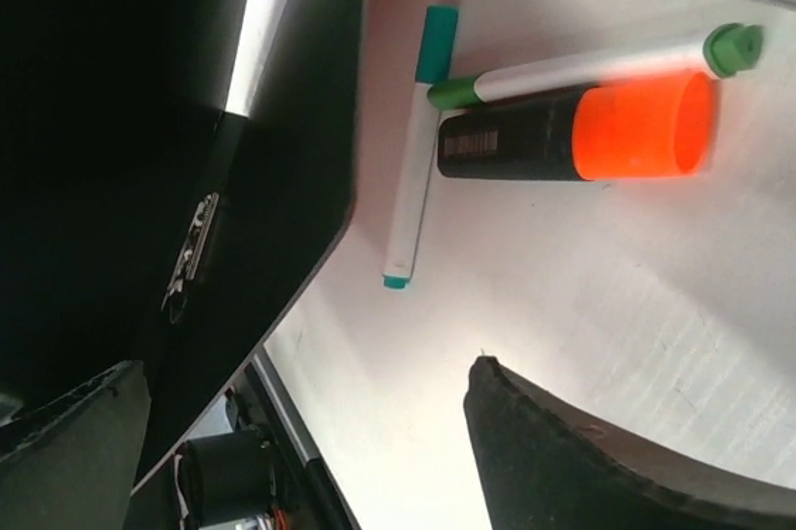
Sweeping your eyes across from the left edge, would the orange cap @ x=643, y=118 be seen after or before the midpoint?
after
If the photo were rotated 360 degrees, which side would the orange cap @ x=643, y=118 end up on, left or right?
right
